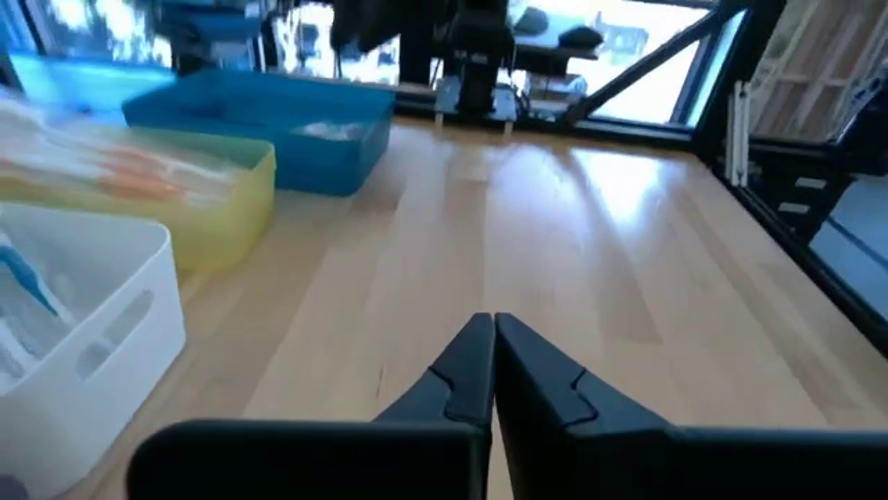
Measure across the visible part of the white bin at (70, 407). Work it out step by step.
True span ≈ 14.4 cm
Edges: (92, 214), (92, 467)
Span in the image = 467 - 214 = 253 px
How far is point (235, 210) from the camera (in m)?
0.35
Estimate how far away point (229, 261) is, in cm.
36.4
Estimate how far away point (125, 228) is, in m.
0.27
